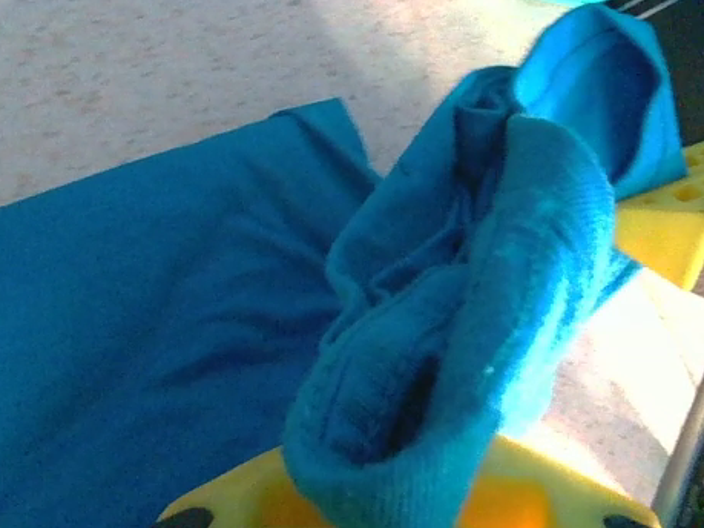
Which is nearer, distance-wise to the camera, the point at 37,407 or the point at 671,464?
the point at 37,407

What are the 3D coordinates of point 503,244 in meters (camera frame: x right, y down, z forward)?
(0.022, -0.003, 0.084)

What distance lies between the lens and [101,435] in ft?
0.70

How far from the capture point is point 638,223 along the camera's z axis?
21.1cm

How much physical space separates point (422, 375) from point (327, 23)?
0.31 m

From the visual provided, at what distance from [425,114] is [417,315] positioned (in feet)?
1.05

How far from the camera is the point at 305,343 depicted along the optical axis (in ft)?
0.89

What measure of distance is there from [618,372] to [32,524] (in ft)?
1.32

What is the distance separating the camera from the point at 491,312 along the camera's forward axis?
75 mm

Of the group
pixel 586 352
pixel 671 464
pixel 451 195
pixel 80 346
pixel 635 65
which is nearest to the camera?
pixel 451 195

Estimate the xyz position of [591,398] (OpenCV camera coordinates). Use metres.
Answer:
(0.172, 0.096, 0.422)

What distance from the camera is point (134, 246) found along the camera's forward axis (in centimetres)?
23.7

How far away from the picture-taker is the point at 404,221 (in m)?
0.15

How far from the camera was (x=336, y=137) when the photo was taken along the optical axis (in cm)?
31.3

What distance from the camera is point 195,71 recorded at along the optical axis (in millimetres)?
277

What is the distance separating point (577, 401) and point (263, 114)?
288 mm

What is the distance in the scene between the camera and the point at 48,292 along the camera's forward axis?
0.21 metres

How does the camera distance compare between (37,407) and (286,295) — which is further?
(286,295)

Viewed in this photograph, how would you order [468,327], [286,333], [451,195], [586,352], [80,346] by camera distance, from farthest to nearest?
[586,352], [286,333], [80,346], [451,195], [468,327]

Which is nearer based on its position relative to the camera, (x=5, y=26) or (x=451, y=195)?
(x=451, y=195)

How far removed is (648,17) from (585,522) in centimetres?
70.8

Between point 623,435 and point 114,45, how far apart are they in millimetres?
419

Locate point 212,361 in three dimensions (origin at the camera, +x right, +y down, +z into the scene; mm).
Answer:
(-55, 38, 245)
